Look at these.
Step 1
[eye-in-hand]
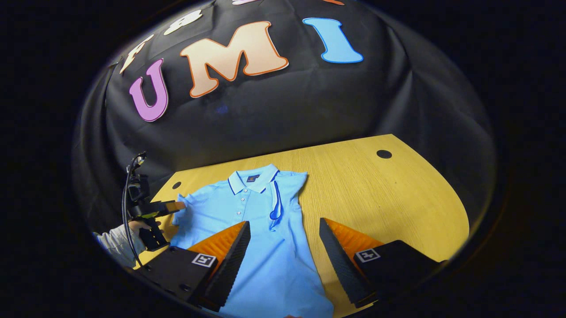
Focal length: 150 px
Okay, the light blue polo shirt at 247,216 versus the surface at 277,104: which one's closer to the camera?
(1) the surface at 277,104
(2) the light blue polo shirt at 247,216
2
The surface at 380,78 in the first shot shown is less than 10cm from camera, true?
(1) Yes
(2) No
2
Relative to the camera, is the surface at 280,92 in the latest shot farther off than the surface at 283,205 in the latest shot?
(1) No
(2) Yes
2
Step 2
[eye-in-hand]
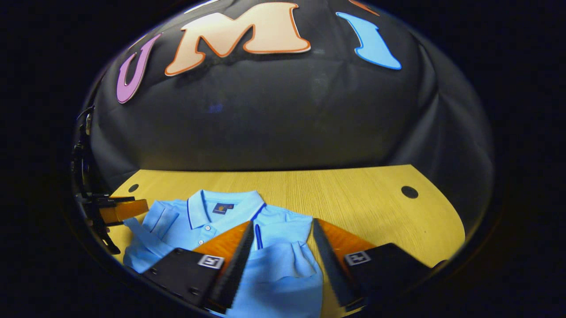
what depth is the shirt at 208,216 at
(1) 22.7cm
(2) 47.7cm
1
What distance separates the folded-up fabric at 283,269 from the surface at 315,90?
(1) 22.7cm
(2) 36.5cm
2
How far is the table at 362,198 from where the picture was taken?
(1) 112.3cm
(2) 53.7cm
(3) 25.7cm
3
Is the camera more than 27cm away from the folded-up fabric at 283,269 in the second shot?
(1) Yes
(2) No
2
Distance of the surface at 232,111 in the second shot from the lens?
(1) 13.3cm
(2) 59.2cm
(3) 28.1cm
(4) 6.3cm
3
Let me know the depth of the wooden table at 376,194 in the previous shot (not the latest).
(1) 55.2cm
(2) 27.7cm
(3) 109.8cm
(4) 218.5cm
2
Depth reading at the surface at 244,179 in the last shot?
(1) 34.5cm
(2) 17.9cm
1
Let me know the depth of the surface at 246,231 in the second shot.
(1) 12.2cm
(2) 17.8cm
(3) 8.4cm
1
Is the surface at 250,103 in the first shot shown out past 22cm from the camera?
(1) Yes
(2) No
1
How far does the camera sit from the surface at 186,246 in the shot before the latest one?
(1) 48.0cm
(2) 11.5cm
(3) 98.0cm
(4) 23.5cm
4
